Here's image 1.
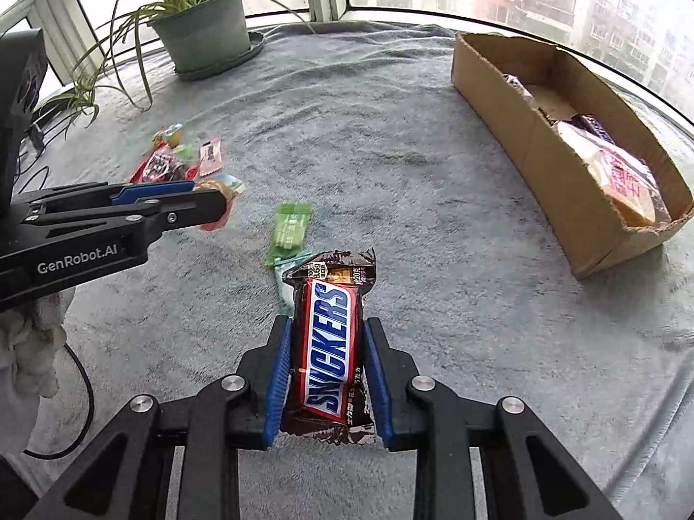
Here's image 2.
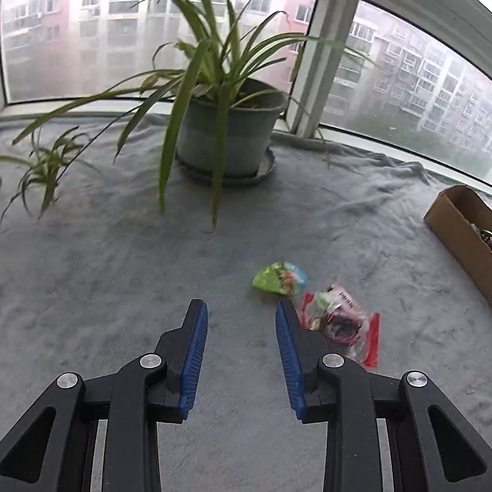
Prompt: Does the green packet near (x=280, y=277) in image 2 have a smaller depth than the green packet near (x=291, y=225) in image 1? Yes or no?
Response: No

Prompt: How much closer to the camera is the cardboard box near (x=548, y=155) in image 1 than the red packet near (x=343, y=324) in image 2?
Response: 6.6 cm

